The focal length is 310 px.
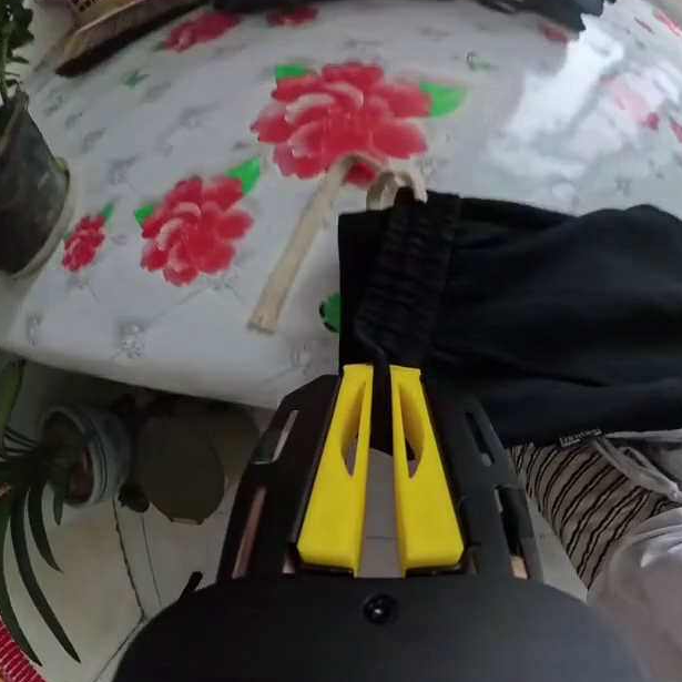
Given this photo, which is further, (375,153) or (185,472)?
(185,472)

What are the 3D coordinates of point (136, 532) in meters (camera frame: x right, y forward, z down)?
(-0.975, 1.103, 0.838)

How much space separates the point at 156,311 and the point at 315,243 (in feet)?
0.565

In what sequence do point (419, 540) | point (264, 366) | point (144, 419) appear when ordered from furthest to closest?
point (144, 419) > point (264, 366) > point (419, 540)

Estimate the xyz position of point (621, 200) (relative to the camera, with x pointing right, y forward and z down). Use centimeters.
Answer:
(36.3, 28.3, -20.1)

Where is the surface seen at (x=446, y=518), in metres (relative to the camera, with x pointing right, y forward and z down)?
(0.023, 0.062, 0.041)

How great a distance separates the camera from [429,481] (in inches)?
2.80

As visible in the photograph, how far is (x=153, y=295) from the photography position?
0.292 m

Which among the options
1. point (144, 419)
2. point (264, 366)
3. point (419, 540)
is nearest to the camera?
point (419, 540)

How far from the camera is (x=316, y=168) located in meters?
0.303

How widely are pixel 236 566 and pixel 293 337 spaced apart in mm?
229

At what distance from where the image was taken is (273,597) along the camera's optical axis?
46 millimetres

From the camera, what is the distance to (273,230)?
0.296 m

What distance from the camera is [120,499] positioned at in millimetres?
822

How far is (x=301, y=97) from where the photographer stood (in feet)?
1.031

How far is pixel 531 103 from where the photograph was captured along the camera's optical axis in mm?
304

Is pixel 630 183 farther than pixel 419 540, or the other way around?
pixel 630 183

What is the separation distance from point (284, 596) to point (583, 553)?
18.13 inches

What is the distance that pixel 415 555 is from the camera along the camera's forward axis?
0.181 feet

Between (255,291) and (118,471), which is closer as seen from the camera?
(255,291)

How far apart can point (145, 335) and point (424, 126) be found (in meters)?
0.372

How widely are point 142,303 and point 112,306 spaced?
44 millimetres

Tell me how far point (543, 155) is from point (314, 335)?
0.350 meters
